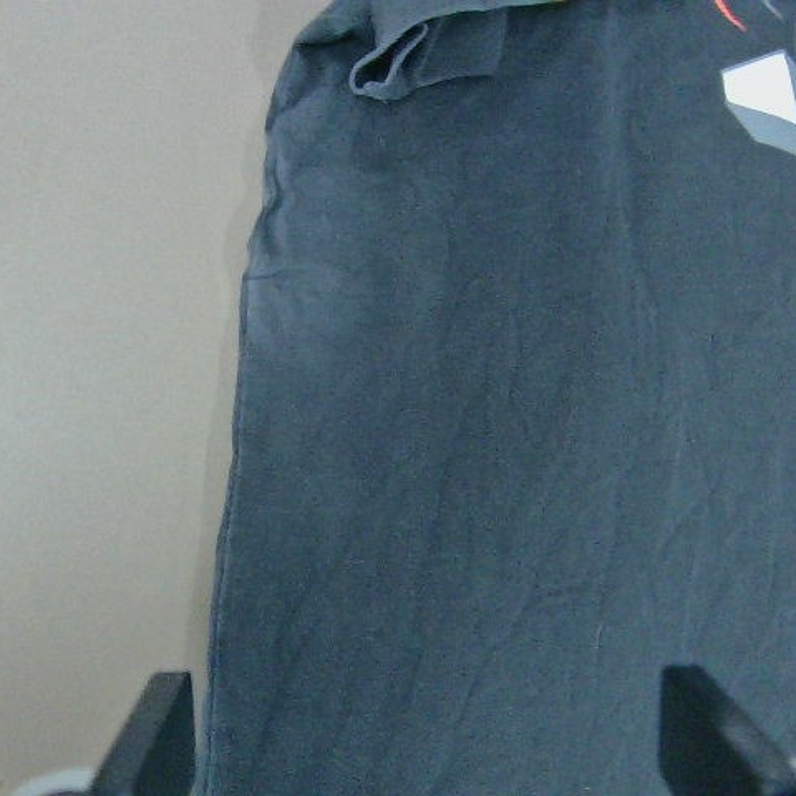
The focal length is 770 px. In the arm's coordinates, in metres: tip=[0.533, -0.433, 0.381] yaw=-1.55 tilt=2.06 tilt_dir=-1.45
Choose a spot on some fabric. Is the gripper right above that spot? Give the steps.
Fabric: at (564, 415)
Where the gripper would land: (426, 676)
Offset right in the picture ≈ 0.154 m
Offset up in the picture ≈ -0.025 m, after correcting for the viewing angle (in raw pixels, the point is above the landing spot)
Picture right, in the arm's axes = (cos(yaw), sin(yaw)) = (cos(-1.55), sin(-1.55)) = (0.021, -1.000)
Picture up, in the arm's axes = (-sin(yaw), cos(yaw)) = (1.000, 0.021)
Move = offset right × picture right + offset up × picture up = 0.154 × (0.021, -1.000) + (-0.025) × (1.000, 0.021) = (-0.022, -0.155) m
Target = tip + move = (0.533, -0.433) + (-0.022, -0.155) = (0.511, -0.588) m
Length of the move = √((-0.022)² + (-0.155)²) = 0.157 m
Lined up (within 0.02 m)? 0.157 ≥ 0.02, so no
